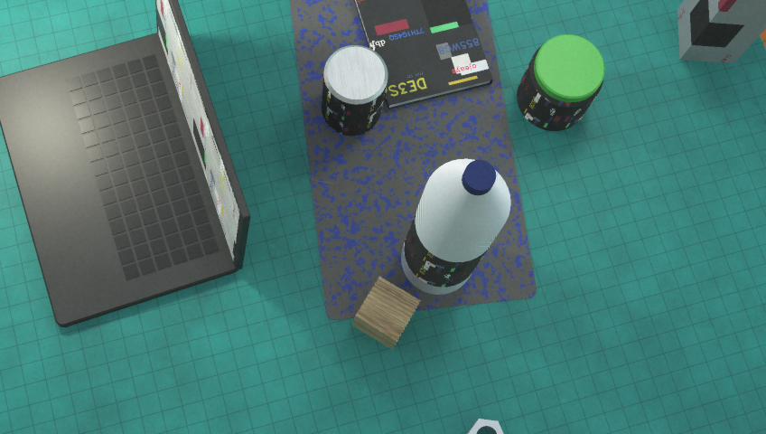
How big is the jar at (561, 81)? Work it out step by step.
Actual size ≈ 12.4 cm
Edge pixels: (539, 127), (584, 37)
Size in pixels = √((584 - 539)² + (127 - 37)²) = 101 px
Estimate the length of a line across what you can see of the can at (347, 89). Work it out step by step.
Actual size ≈ 7.1 cm
Edge pixels: (322, 85), (384, 95)
Size in pixels = √((384 - 322)² + (95 - 85)²) = 63 px
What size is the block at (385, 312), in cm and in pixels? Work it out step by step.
Actual size ≈ 6.5 cm
Edge pixels: (371, 336), (400, 288)
Size in pixels = √((400 - 371)² + (336 - 288)²) = 56 px
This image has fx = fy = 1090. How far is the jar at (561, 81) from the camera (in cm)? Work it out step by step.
Depth = focal length × actual size / size in pixels = 1090 × 12.4 / 101 = 133.8 cm
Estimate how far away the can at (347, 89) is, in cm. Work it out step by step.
Depth = focal length × actual size / size in pixels = 1090 × 7.1 / 63 = 122.8 cm
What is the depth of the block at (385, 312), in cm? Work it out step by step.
Depth = focal length × actual size / size in pixels = 1090 × 6.5 / 56 = 126.5 cm
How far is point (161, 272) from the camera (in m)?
1.270
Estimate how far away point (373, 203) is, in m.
1.325
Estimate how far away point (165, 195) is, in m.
1.296
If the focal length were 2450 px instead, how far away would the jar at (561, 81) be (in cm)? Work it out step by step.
Depth = focal length × actual size / size in pixels = 2450 × 12.4 / 101 = 300.8 cm
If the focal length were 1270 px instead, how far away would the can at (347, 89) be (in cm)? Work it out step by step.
Depth = focal length × actual size / size in pixels = 1270 × 7.1 / 63 = 143.1 cm
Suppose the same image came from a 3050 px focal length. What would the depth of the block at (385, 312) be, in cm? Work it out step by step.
Depth = focal length × actual size / size in pixels = 3050 × 6.5 / 56 = 354.0 cm
